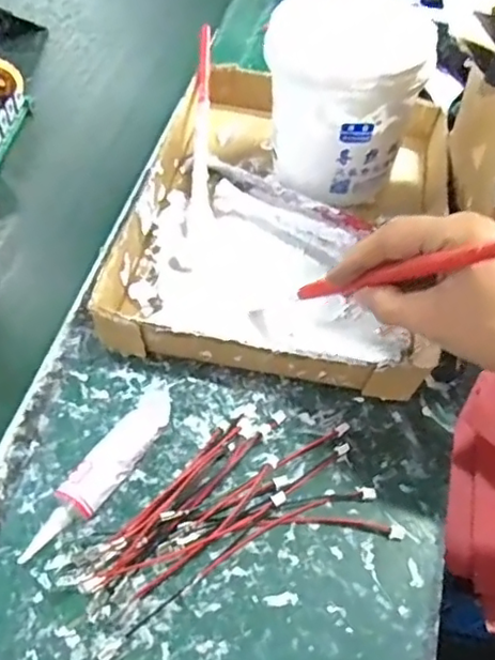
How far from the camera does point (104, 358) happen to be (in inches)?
17.93

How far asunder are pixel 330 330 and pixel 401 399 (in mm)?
75

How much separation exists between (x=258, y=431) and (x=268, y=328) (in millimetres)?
88

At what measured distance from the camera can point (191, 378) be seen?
44.5 cm

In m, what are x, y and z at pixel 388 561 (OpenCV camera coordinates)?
(0.084, 0.137, 0.363)

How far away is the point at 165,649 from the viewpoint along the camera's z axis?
1.091 ft

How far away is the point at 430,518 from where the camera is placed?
1.251 feet

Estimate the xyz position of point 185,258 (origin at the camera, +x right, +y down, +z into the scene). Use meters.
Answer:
(-0.048, -0.054, 0.509)

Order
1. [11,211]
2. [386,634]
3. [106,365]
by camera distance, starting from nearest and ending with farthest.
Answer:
[386,634] → [106,365] → [11,211]

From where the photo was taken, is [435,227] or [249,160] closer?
[435,227]

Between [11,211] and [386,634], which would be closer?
[386,634]

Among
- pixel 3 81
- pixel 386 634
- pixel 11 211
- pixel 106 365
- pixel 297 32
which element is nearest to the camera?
pixel 386 634

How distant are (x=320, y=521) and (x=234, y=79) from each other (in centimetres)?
43.6

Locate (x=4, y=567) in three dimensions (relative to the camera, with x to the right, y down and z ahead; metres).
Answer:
(-0.141, 0.138, 0.363)

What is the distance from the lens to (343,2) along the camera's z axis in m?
0.522

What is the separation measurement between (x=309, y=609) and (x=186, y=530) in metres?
0.086

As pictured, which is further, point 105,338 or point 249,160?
point 249,160

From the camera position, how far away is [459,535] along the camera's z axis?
0.824 metres

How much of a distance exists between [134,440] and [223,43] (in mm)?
511

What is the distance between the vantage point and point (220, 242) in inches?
20.52

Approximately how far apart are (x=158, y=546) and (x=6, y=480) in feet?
0.357

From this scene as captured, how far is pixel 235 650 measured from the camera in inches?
13.08

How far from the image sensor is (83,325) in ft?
1.557
